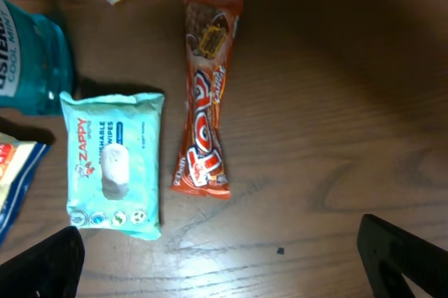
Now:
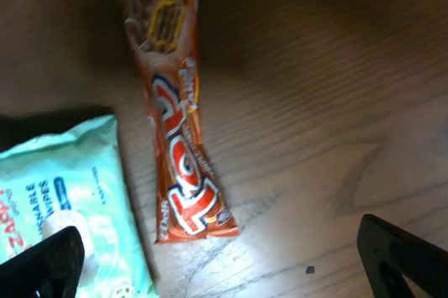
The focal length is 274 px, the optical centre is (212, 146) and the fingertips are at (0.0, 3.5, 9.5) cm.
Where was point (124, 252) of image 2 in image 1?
[147, 186]
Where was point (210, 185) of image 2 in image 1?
[217, 155]
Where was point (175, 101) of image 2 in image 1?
[207, 90]
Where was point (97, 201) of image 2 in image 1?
[139, 144]
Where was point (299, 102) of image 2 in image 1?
[294, 116]
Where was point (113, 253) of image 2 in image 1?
[139, 184]
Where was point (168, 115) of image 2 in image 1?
[200, 97]
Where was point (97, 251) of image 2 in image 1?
[130, 179]
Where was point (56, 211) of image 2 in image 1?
[113, 143]
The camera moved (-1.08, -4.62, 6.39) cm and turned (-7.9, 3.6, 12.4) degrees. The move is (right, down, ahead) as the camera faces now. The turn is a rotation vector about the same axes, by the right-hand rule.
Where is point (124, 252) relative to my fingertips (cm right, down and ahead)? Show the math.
In image 1: (147, 186)
Lens distortion: small
Without the rotation = (147, 186) rotated by (7.9, -3.6, -12.4) degrees = (136, 163)
Disparity in y = 163 - 252 = -89 px
Pixels from centre = 163 - 146 = 17 px
Depth = (focal length * move down - pixels from centre * move ahead) / disparity = (274 * (-4.62) - 17 * 6.39) / (-89) = (-1265.88 - 108.63) / (-89) = -1374.51 / (-89) = 15.4 cm
Right of the camera = (x - centre x) * depth / focal length = (124 - 212) * 15.4 / 274 = -4.9 cm
Down from the camera = (y - centre y) * depth / focal length = (252 - 146) * 15.4 / 274 = 6.0 cm
From the fingertips = (right, down, depth) - fingertips = (-4.9, 6.0, 15.4) - (0.0, 3.5, 9.5) = (-4.9, 2.5, 5.9) cm
If I closed now, would that point be between the fingertips? no
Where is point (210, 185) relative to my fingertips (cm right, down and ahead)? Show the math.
In image 1: (217, 155)
Lens distortion: small
Without the rotation = (217, 155) rotated by (7.9, -3.6, -12.4) degrees = (198, 118)
Disparity in y = 118 - 185 = -67 px
Pixels from centre = 118 - 146 = -28 px
Depth = (focal length * move down - pixels from centre * move ahead) / disparity = (274 * (-4.62) - (-28) * 6.39) / (-67) = (-1265.88 - (-178.92)) / (-67) = -1086.96 / (-67) = 16.2 cm
Right of the camera = (x - centre x) * depth / focal length = (210 - 212) * 16.2 / 274 = -0.1 cm
Down from the camera = (y - centre y) * depth / focal length = (185 - 146) * 16.2 / 274 = 2.3 cm
From the fingertips = (right, down, depth) - fingertips = (-0.1, 2.3, 16.2) - (0.0, 3.5, 9.5) = (-0.1, -1.2, 6.7) cm
If I closed now, would that point be between the fingertips? no
